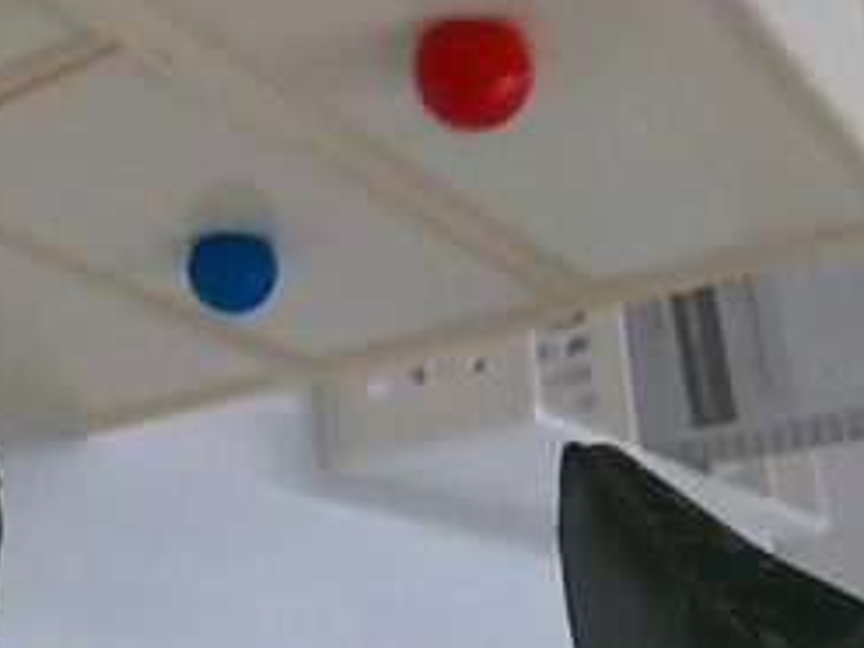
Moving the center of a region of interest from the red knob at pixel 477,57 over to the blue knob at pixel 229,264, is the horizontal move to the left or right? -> Left.
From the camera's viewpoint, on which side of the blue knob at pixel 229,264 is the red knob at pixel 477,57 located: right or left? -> Right.
